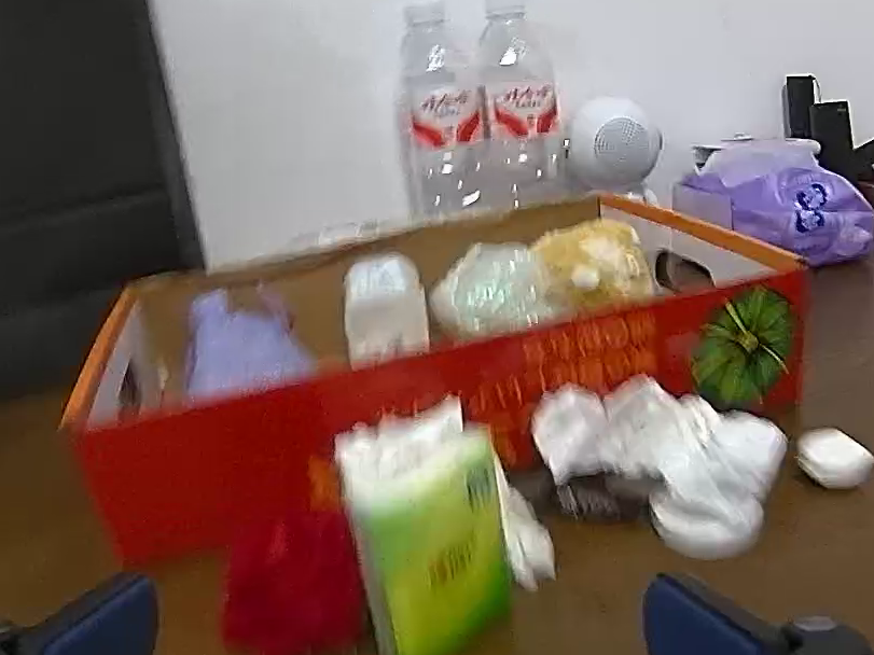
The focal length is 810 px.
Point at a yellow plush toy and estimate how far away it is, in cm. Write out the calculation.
Location: (595, 263)
Edges: (549, 278), (644, 253)
Size in pixels = sqrt((644 - 549)**2 + (278 - 253)**2) = 98 px
Actual size ~ 5.4 cm
Distance from the camera = focal length * actual size / size in pixels = 810 * 5.4 / 98 = 44.6 cm
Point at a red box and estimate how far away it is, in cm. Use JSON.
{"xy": [176, 473], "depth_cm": 29.4}
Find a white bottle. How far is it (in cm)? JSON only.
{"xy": [523, 117], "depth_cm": 59.4}
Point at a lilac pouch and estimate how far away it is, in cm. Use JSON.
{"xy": [768, 191], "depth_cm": 54.2}
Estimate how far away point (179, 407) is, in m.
0.285
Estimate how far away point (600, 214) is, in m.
0.525
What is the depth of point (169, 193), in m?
0.512
